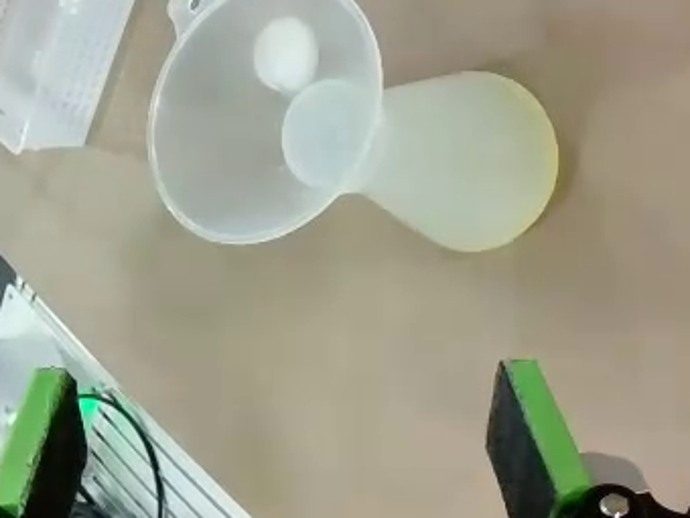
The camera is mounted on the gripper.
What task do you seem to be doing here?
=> You seem to be reaching toward the translucent containers on the table, perhaps to handle them, though the exact task isn't clear.
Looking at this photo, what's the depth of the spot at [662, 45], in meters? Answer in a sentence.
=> The spot at [662, 45] has a depth from the camera of 0.372 m.
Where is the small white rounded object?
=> Inside the wide translucent funnel-like rim
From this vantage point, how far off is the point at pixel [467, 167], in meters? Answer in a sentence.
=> The point at pixel [467, 167] appears at a camera distance of 0.337 m.
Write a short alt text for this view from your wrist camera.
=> A robot gripper with green-edged fingers is above a brown surface holding translucent plastic labware-like items.
